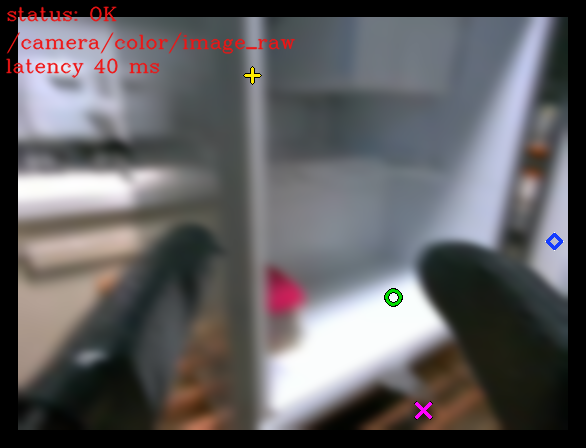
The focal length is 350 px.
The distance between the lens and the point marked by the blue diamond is 18 in.
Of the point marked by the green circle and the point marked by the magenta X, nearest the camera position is the point marked by the magenta X.
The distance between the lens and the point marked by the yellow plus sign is 8 in.
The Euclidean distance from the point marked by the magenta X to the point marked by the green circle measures 6 in.
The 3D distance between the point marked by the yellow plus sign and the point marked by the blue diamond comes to 18 in.
